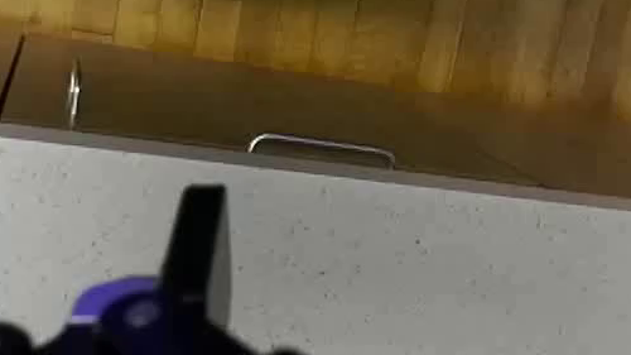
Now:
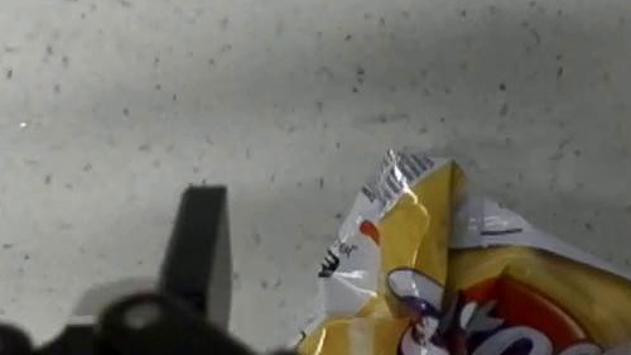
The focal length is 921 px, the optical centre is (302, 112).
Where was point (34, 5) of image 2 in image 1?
out of view
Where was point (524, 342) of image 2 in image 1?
out of view
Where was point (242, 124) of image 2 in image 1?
out of view
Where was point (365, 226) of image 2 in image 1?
out of view
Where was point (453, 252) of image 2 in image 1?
out of view
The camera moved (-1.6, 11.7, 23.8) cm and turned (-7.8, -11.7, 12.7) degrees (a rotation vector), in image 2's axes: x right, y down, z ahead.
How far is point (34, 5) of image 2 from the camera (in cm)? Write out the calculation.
In image 1: out of view, so can't triangulate
Depth ≈ 26.7 cm
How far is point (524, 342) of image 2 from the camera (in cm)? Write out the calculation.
In image 1: out of view, so can't triangulate
Depth ≈ 25.3 cm
